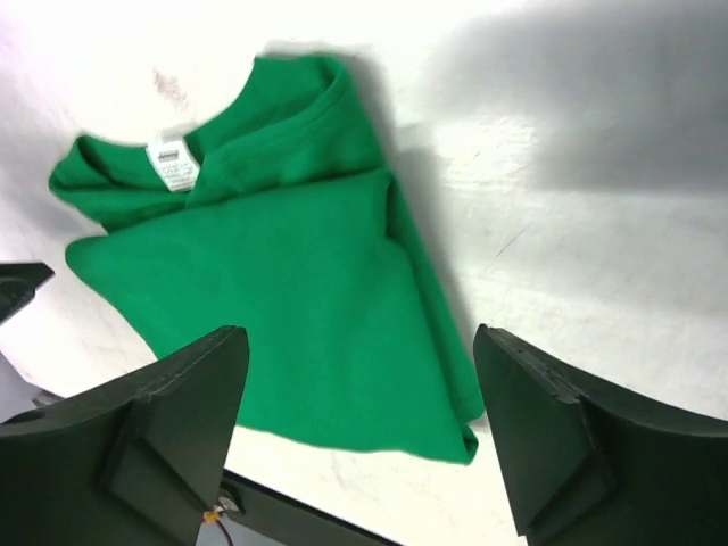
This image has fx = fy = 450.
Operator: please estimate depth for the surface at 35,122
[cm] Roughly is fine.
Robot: 28 cm
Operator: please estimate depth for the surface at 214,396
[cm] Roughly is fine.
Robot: 11 cm
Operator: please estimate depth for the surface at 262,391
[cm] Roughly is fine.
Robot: 30 cm
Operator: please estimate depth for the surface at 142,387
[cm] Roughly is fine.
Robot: 9 cm
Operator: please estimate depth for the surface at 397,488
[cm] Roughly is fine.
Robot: 38 cm
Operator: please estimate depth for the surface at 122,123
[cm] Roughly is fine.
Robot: 25 cm
